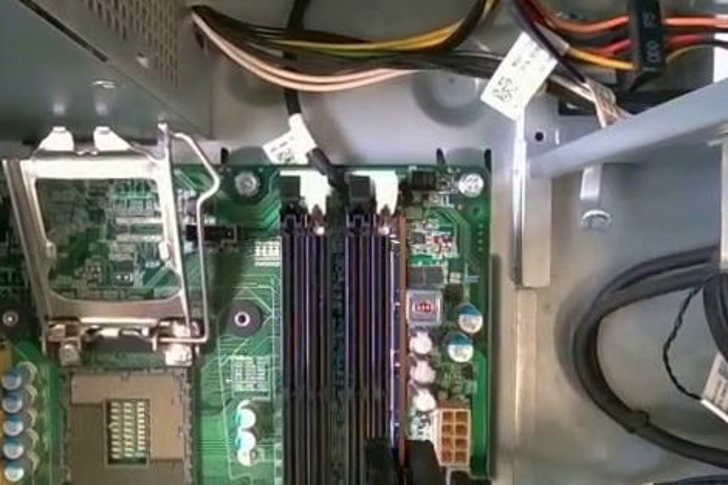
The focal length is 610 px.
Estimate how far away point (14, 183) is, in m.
0.171
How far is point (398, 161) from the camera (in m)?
0.207
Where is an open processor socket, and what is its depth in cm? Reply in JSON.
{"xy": [116, 425], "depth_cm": 19.7}
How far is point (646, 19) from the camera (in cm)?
17.3
